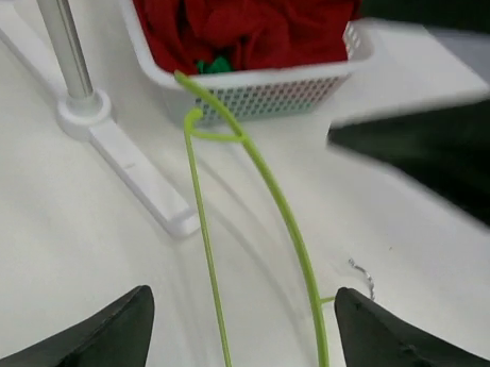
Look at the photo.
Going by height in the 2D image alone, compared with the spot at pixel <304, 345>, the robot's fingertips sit higher.
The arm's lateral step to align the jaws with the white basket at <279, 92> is 27mm to the right.
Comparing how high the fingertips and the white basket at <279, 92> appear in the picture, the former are lower.
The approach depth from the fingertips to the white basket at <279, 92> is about 331mm.
